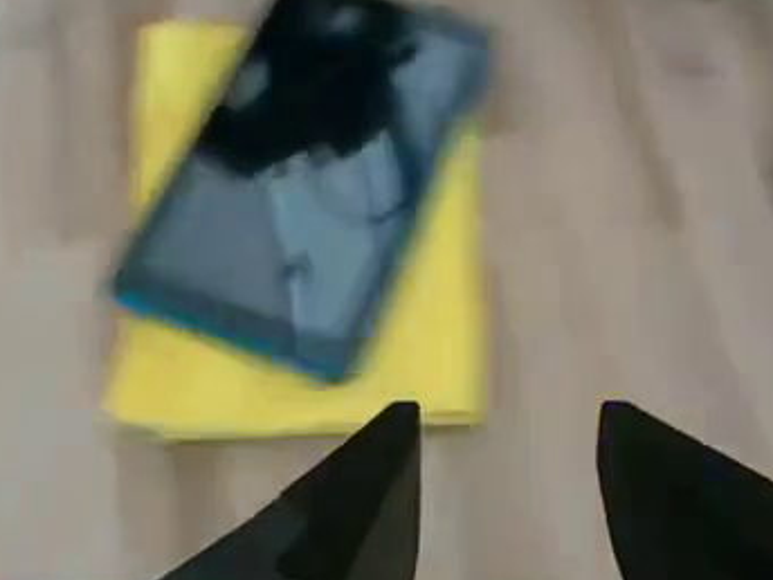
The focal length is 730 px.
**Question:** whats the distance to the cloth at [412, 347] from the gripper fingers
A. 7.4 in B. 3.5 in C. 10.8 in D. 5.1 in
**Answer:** A. 7.4 in

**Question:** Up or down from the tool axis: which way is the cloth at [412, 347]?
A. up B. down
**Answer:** B. down

